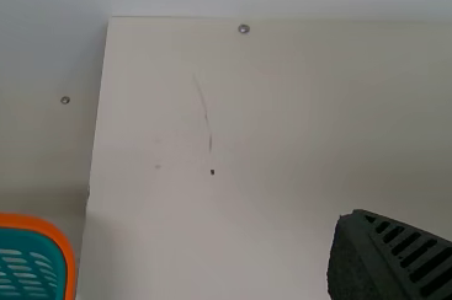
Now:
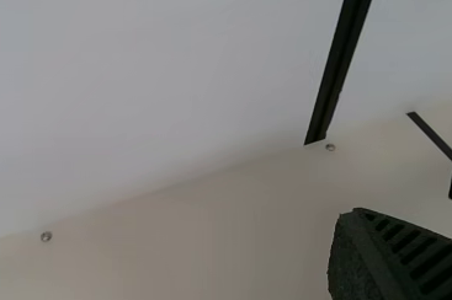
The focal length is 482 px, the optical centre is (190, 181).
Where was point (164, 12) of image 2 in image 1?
out of view
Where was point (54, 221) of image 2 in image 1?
[255, 18]
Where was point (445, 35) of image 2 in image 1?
out of view
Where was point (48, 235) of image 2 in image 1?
[246, 28]
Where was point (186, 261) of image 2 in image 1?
[384, 97]
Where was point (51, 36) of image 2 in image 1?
out of view
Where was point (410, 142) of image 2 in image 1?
out of view
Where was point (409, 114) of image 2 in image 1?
out of view
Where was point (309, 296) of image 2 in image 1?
out of view
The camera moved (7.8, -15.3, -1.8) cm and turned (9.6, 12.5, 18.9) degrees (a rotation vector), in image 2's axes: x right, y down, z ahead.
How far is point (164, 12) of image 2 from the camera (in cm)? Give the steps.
Same point in image 1: out of view, so can't triangulate
Depth: about 48.2 cm
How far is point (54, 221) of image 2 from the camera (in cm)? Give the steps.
Same point in image 1: (255, 18)
Lens distortion: small
Corrected for the turn = (255, 18) rotated by (-9.6, -12.5, -18.9) degrees = (109, 108)
Shift in y = 108 - 221 = -113 px
Pixels from centre = 108 - 181 = -73 px
Depth = (focal length * move down - pixels from centre * move ahead) / shift = (482 * (-15.3) - (-73) * (-1.8)) / (-113) = (-7374.6 - 131.4) / (-113) = -7506 / (-113) = 66.4 cm
